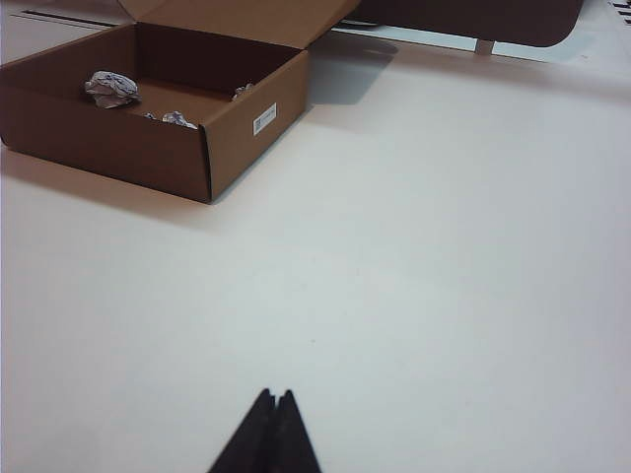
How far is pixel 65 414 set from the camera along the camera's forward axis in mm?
206

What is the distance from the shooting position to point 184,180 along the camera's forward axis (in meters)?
0.327

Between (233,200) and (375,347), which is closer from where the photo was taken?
(375,347)

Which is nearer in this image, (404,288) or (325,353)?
(325,353)

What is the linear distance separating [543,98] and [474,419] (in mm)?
432

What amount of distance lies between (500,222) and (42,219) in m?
0.326

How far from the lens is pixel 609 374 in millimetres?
234

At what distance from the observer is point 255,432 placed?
83mm

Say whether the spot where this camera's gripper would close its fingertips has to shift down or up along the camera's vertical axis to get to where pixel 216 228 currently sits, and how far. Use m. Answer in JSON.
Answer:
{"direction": "up", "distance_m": 0.042}

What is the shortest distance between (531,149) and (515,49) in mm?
306

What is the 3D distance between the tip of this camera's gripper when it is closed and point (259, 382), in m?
0.133

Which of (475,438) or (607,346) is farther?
(607,346)

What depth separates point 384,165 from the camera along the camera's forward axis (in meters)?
0.389

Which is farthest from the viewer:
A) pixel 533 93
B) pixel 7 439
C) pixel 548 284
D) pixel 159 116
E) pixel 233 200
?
pixel 533 93

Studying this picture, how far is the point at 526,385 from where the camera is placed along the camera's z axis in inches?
8.96

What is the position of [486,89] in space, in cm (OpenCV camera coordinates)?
(19.5, -17.2, 53.2)

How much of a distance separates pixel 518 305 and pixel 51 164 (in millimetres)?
364

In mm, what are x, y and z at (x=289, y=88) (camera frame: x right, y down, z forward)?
(-29, -134, 408)

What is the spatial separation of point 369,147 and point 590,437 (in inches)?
11.00

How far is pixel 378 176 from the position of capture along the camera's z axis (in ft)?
1.228

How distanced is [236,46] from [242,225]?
0.229 m

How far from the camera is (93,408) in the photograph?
0.208 meters

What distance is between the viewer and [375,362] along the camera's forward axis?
0.234 m

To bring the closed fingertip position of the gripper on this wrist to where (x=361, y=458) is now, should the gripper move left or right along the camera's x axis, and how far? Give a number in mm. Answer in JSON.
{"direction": "right", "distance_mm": 26}

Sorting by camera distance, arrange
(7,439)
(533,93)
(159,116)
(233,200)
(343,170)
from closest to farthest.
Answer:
(7,439)
(233,200)
(343,170)
(159,116)
(533,93)

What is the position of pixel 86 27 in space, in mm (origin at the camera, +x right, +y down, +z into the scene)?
(-337, -298, 645)

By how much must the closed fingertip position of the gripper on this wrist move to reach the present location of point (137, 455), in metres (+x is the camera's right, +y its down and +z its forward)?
(-0.070, 0.057, 0.097)
